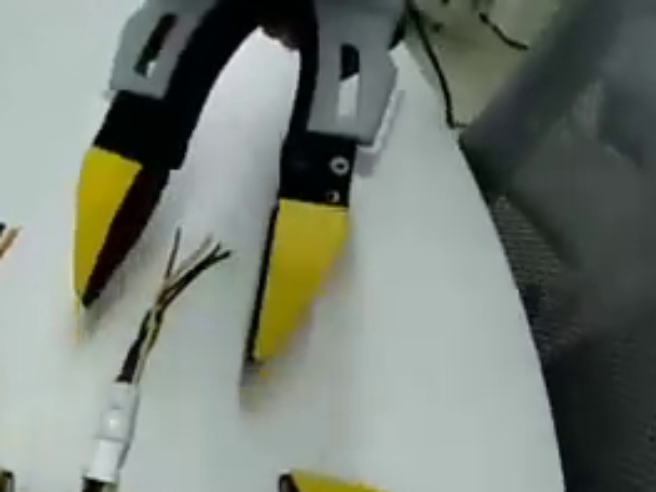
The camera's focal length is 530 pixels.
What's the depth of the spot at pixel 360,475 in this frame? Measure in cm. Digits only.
16.2
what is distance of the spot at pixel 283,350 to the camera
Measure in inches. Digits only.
7.4
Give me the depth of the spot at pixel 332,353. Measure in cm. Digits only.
19.4
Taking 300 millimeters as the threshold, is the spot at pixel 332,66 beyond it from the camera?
No.
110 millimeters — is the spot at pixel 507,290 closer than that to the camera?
No.
